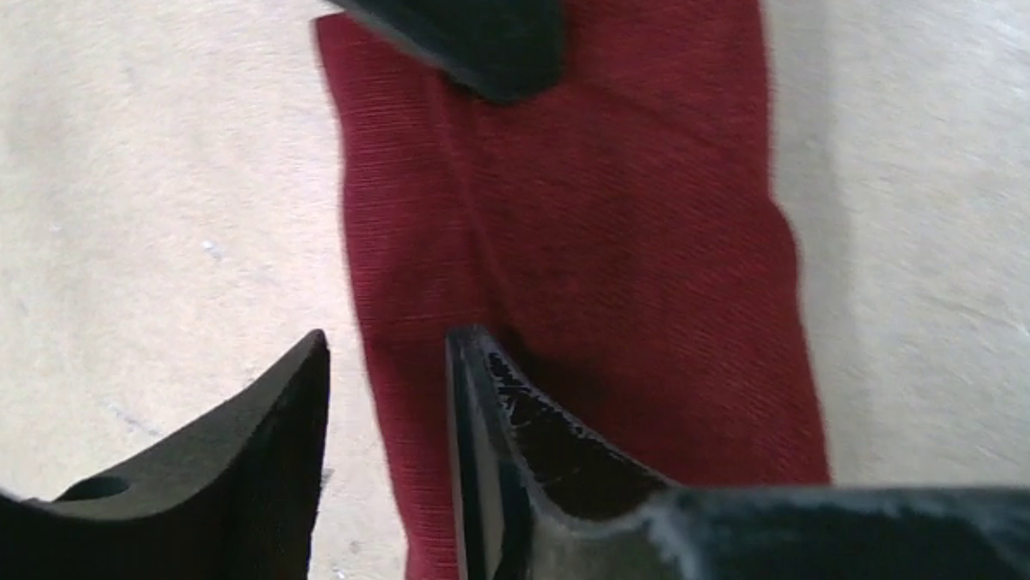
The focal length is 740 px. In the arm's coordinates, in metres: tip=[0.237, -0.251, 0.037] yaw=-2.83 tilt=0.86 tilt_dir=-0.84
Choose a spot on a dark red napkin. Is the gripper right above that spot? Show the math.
Dark red napkin: at (564, 219)
Spot straight below the gripper: (423, 332)
Gap right in the picture ~ 0.031 m
Gap up in the picture ~ 0.026 m
Picture right, in the arm's axes = (cos(yaw), sin(yaw)) = (cos(-2.83), sin(-2.83)) = (-0.952, -0.307)
Picture up, in the arm's axes = (-sin(yaw), cos(yaw)) = (0.307, -0.952)
Move = gap right * picture right + gap up * picture up = 0.031 * (-0.952, -0.307) + 0.026 * (0.307, -0.952) = (-0.022, -0.034) m
New position = tip + move = (0.237, -0.251) + (-0.022, -0.034) = (0.215, -0.285) m
Length of the move = sqrt((-0.022)**2 + (-0.034)**2) = 0.040 m
Lined up (within 0.02 m)? 0.040 >= 0.02, so no
